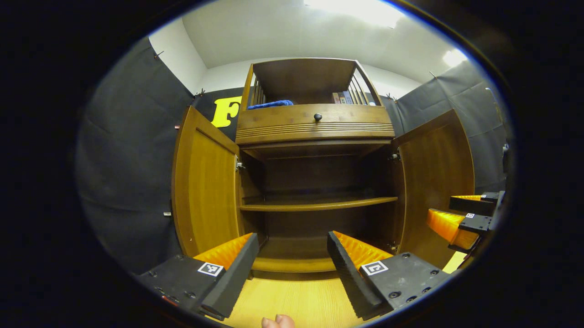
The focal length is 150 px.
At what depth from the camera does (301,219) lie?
795 millimetres

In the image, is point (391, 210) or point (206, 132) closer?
point (206, 132)

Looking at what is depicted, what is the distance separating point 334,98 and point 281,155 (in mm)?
491

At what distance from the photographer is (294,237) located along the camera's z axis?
2.540 feet

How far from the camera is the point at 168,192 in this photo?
72.9cm

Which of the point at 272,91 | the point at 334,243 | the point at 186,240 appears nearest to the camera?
the point at 334,243

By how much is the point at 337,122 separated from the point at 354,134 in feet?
0.235

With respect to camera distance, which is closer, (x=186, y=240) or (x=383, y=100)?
(x=186, y=240)

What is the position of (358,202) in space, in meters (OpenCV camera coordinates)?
(0.225, 0.135, 0.436)

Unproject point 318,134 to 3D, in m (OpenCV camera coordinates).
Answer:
(0.090, -0.119, 0.460)

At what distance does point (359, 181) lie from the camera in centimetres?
79.2

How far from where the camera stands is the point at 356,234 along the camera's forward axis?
71.4 centimetres

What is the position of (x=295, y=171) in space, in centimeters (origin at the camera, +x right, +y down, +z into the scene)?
(2.3, 3.6, 81.2)

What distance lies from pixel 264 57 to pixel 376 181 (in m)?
2.149

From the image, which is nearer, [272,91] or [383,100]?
[272,91]

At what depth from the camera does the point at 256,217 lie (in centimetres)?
63.9

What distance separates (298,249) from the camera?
24.65 inches

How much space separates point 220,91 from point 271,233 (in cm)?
138.6

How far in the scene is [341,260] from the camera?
0.089 m

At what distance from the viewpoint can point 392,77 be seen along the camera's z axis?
1224mm

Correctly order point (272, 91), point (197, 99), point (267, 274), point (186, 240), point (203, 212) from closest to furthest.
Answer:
point (186, 240) → point (203, 212) → point (267, 274) → point (272, 91) → point (197, 99)

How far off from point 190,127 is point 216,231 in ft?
0.857

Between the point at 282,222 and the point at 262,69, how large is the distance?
40.22 inches
